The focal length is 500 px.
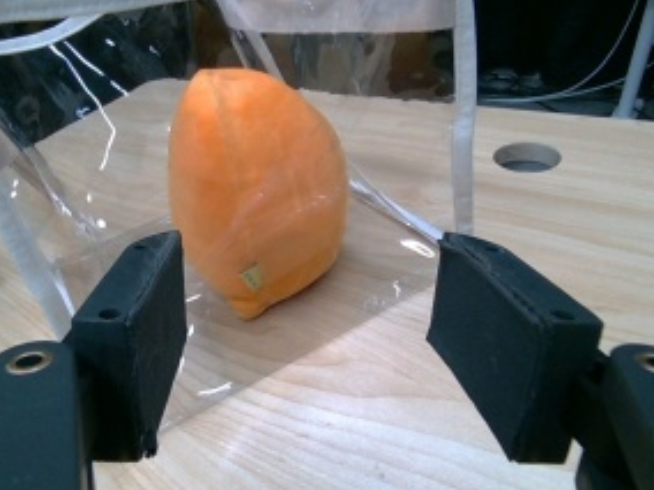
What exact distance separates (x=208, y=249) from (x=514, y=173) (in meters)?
0.26

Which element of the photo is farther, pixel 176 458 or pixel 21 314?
pixel 21 314

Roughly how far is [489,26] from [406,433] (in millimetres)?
2120

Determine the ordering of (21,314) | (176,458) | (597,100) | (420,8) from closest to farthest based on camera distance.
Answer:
(176,458) → (420,8) → (21,314) → (597,100)

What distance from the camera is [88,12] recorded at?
0.16 metres

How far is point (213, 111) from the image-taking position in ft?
0.82

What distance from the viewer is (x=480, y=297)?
9.0 cm

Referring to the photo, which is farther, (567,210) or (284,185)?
(567,210)

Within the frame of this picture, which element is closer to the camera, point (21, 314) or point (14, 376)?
point (14, 376)

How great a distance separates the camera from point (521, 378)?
0.261 feet

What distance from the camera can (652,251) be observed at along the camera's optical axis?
0.33 metres

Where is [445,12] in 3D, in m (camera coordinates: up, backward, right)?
(0.114, -0.255, 0.057)

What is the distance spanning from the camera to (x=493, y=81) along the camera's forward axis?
2.10m

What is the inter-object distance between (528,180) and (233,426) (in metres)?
0.29

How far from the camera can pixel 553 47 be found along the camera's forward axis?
1.91 m

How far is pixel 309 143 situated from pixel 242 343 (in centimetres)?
12.5

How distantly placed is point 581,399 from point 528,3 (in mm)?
2164

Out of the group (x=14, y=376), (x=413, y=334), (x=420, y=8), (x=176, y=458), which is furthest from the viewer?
(x=413, y=334)

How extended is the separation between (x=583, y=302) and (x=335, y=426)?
0.525 feet

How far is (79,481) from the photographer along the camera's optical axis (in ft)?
0.15

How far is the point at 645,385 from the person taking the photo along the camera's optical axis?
0.07 meters

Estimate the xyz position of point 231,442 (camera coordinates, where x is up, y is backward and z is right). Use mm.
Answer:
(-101, -249, -49)

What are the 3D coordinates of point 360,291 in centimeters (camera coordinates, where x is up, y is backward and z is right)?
(-3.0, -32.7, 2.0)
